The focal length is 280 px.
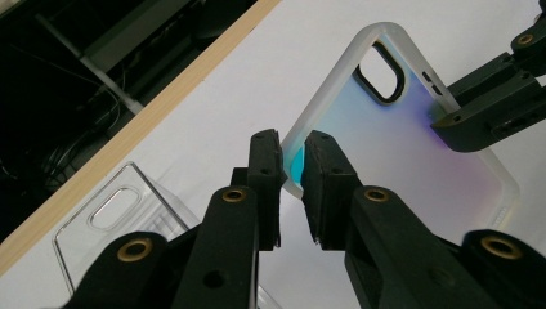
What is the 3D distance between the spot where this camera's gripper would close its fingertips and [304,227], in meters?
0.156

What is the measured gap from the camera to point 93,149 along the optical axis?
1.524 m

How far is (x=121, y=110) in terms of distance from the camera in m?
1.631

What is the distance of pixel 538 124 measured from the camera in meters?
0.235

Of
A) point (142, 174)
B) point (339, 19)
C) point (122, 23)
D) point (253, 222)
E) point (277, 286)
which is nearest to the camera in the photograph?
point (253, 222)

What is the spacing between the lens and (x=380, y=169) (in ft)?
0.529

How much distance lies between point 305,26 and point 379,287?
1.373 feet

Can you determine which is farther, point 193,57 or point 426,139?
point 193,57

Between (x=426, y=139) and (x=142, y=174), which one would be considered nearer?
(x=426, y=139)

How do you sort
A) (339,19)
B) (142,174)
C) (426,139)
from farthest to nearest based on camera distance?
(339,19) → (142,174) → (426,139)

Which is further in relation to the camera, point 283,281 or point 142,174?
point 142,174

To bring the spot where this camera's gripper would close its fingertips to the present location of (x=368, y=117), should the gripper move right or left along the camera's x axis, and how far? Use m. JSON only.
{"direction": "right", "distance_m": 0.044}

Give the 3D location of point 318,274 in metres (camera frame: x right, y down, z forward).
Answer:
(0.038, 0.099, 0.231)

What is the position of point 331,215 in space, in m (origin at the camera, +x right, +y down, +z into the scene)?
(0.018, 0.018, 0.085)

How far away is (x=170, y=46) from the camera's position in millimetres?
1882

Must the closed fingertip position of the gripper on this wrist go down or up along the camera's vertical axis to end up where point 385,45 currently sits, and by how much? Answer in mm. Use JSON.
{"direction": "up", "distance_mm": 64}

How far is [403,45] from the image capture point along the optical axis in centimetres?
14.6

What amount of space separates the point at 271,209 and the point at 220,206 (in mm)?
19

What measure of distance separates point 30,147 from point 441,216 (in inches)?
79.61

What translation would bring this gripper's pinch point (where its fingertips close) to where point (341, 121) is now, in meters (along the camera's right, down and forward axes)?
(0.027, -0.025, 0.032)

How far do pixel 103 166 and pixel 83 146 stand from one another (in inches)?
54.80

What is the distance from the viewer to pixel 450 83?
0.285m

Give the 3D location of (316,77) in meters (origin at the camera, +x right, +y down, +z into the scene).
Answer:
(0.055, -0.097, 0.355)

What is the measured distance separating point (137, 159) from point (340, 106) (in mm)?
335

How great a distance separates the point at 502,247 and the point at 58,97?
5.570 ft

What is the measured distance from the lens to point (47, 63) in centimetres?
142.6

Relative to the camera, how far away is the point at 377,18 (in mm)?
374
